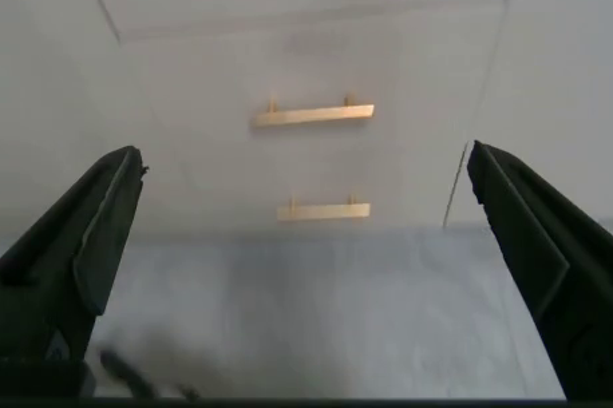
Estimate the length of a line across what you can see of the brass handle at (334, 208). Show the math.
True size ≈ 15.6 cm
Opposite edges: (277, 211), (369, 207)
Apparent size = sqrt((369 - 277)^2 + (211 - 207)^2) = 92 px
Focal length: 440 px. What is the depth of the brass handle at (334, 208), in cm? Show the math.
Distance from the camera = focal length * true size / apparent size = 440 * 15.6 / 92 = 74.6 cm
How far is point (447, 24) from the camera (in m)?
0.438
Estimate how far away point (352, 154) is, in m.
0.619
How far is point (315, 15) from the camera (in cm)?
43.6
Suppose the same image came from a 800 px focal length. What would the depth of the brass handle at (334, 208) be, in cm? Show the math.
Distance from the camera = focal length * true size / apparent size = 800 * 15.6 / 92 = 135.7 cm
